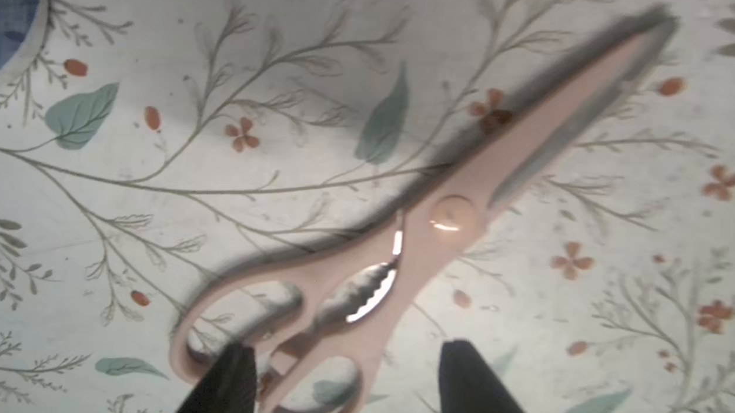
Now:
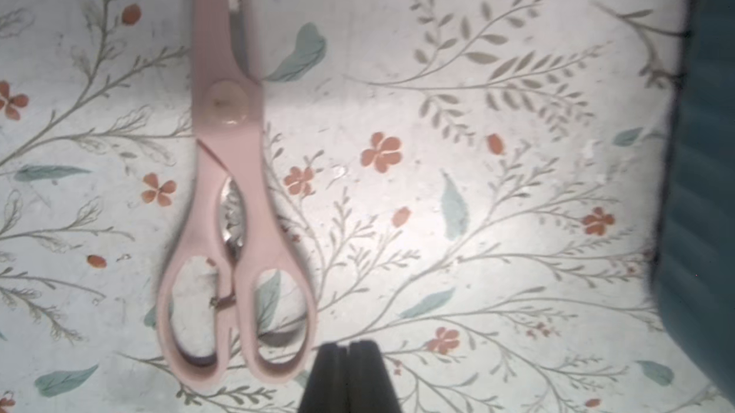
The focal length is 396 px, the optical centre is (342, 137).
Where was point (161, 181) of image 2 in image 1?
[584, 256]
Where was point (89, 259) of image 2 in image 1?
[458, 295]
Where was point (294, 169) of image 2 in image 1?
[720, 303]
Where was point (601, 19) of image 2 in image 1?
out of view
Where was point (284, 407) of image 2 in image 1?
out of view
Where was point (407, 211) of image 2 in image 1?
out of view
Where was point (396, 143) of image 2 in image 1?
out of view
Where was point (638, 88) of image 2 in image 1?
out of view
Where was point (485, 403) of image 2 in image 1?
out of view
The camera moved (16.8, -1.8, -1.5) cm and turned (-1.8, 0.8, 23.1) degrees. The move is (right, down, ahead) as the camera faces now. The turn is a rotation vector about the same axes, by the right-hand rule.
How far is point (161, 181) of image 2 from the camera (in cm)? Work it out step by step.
Same point in image 1: (584, 256)
Lens distortion: small, but non-square pixels can throw off triangulation
Depth ≈ 16.1 cm
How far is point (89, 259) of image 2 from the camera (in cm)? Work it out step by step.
Same point in image 1: (458, 295)
Lens distortion: small, but non-square pixels can throw off triangulation
Depth ≈ 16.8 cm
